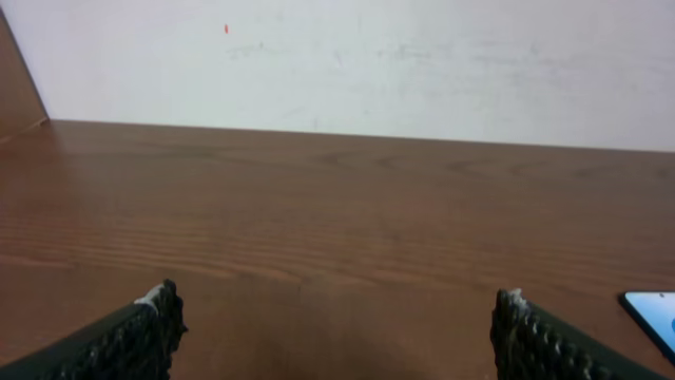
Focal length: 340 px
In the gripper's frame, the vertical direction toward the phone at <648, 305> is down.
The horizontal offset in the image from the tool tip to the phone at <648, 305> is 27.0 centimetres right.
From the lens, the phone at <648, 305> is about 29.7 centimetres away.
